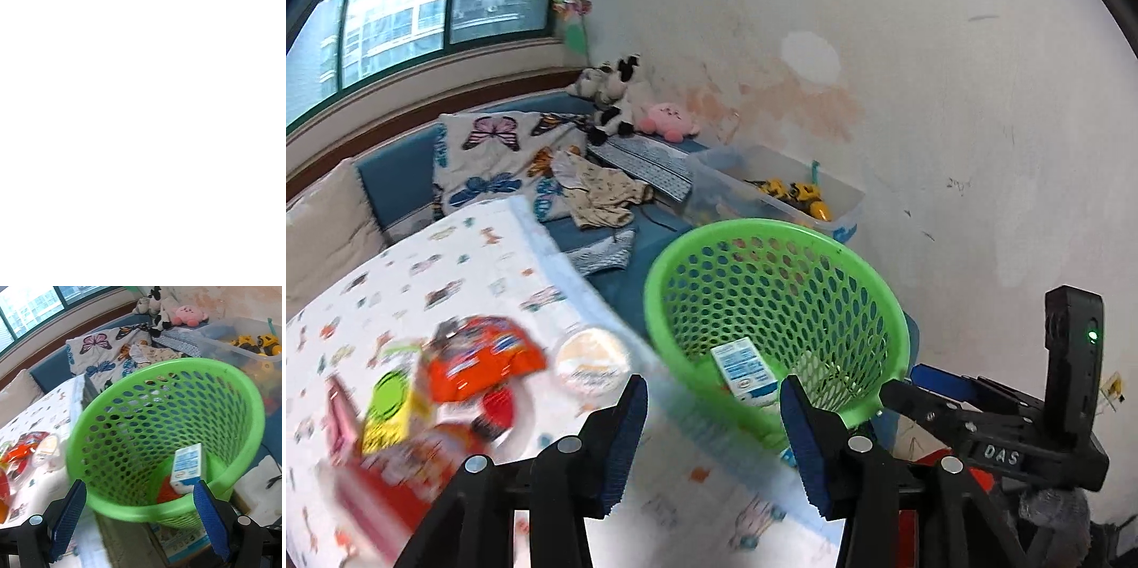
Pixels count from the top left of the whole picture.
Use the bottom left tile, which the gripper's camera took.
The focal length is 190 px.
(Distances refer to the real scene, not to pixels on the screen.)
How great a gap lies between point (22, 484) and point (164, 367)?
340 mm

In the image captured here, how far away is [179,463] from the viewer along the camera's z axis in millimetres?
384

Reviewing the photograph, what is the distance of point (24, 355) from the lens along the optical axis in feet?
5.290

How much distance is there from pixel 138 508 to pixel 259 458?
46.3 cm

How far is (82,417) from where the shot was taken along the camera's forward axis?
297 millimetres

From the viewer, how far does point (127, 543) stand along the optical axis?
0.201m

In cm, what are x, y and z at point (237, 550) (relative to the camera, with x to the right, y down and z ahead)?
(3.7, 4.7, 5.3)

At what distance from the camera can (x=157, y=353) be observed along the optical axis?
1.026 meters

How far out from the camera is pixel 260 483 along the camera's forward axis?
40.5 centimetres

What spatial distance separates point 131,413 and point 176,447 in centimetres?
14.5

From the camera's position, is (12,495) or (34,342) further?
(34,342)

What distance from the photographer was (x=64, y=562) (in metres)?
0.159

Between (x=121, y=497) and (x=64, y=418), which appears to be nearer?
(x=121, y=497)

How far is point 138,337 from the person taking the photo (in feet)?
3.788

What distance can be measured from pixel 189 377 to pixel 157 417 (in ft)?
0.367

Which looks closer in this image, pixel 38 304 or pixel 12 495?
pixel 12 495

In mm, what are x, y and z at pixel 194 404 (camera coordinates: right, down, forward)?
(102, -43, 342)
